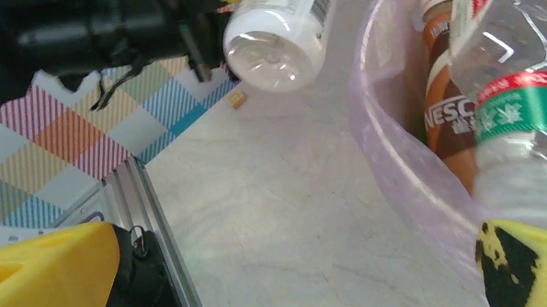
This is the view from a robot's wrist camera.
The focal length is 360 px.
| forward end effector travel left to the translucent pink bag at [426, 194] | 38 mm |
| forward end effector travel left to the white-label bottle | 142 mm |
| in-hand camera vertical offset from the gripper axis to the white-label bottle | up 15 mm |
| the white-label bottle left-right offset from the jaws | left 10 mm |
